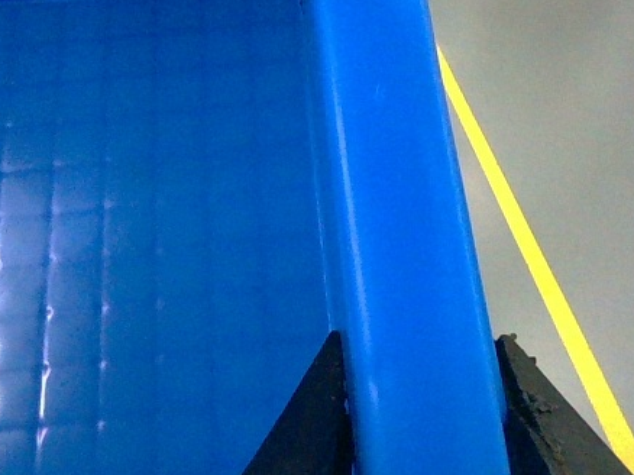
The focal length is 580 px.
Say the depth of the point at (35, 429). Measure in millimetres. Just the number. 220
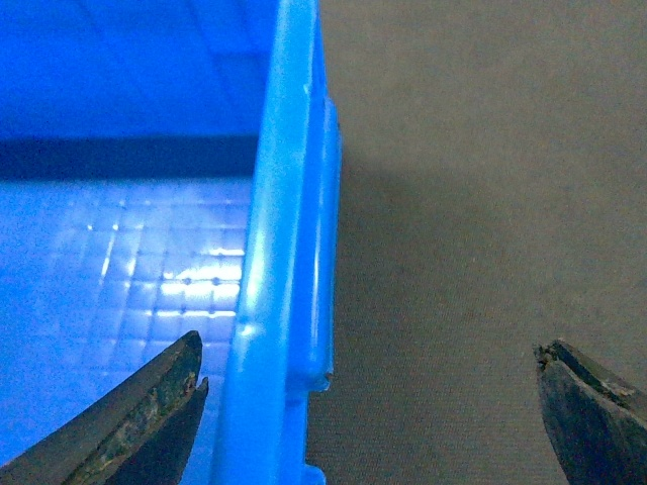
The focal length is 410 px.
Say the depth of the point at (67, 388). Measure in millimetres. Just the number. 258
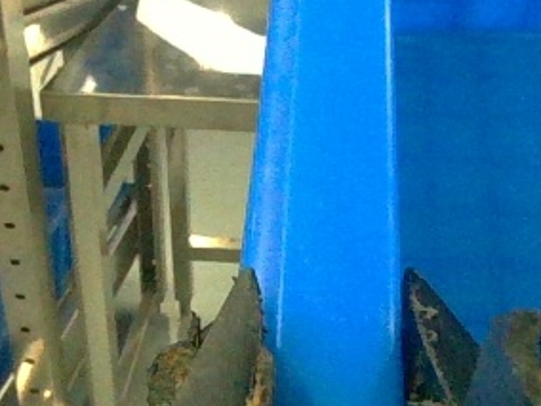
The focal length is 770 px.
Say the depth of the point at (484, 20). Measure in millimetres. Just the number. 296
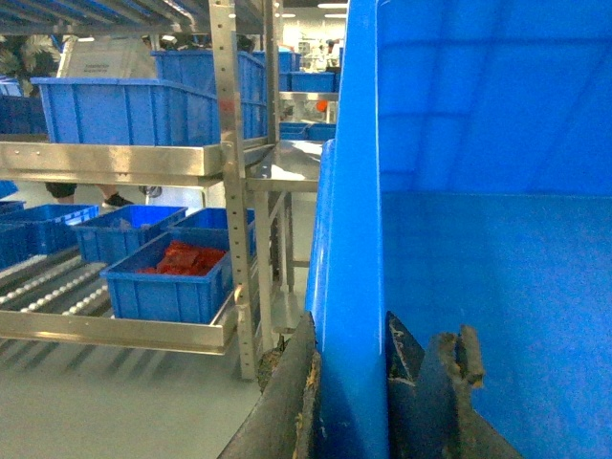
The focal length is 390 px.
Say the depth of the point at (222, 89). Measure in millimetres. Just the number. 1001
